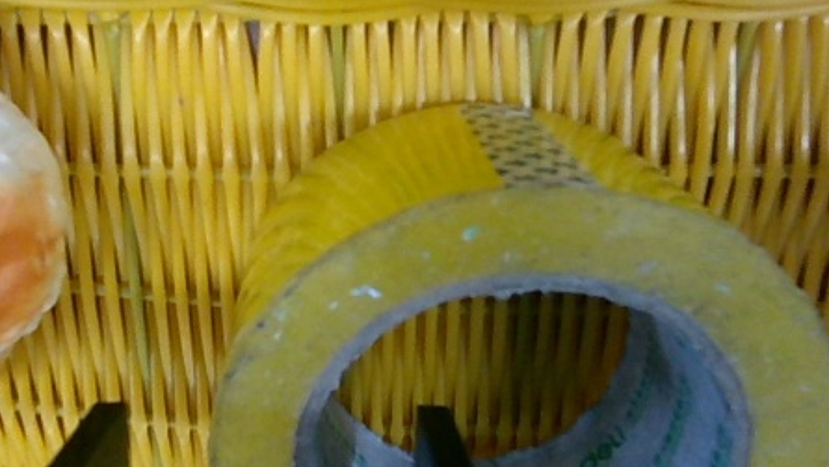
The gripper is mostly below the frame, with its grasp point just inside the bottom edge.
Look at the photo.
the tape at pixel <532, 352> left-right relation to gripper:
right
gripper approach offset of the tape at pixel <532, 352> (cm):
1.5
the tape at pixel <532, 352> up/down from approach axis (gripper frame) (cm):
up by 2.2
